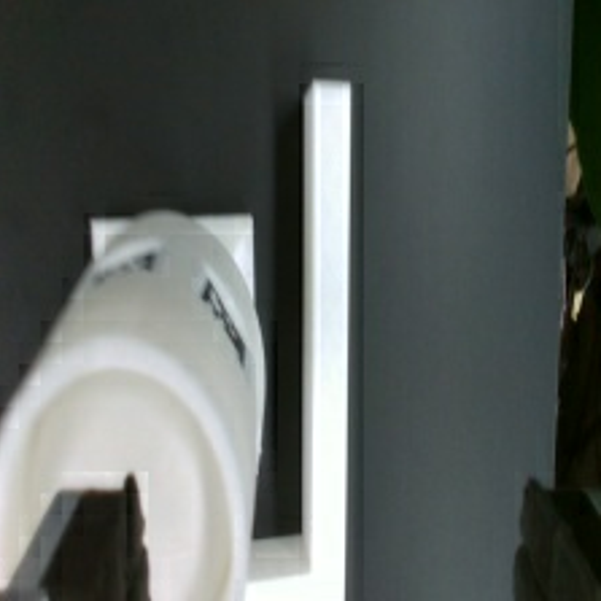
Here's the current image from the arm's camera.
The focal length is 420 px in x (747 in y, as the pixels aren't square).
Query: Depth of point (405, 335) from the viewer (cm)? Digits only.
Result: 27.2
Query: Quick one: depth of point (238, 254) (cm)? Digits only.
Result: 23.3
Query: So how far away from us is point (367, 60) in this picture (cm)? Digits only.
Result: 25.5
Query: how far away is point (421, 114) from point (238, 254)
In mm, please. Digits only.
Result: 124
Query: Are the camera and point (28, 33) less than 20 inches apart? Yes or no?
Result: yes
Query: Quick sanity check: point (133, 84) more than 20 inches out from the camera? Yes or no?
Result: no
